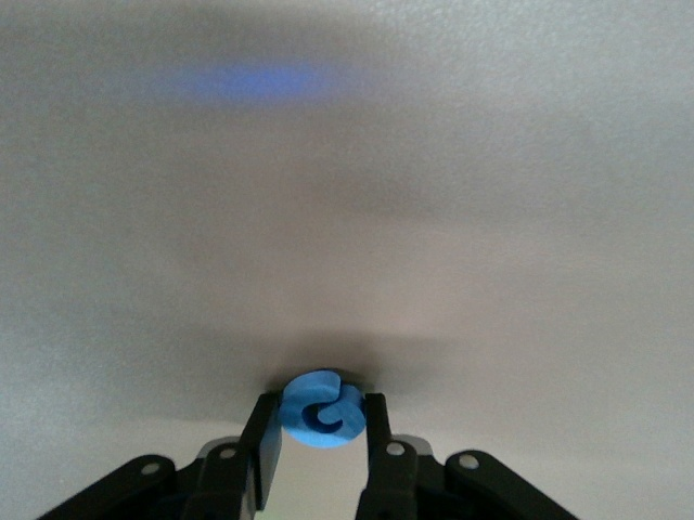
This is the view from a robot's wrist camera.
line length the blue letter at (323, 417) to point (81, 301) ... 0.09 m
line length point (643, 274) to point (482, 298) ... 0.05 m
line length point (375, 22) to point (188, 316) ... 0.10 m
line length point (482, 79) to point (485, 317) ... 0.08 m
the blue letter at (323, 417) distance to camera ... 0.15 m
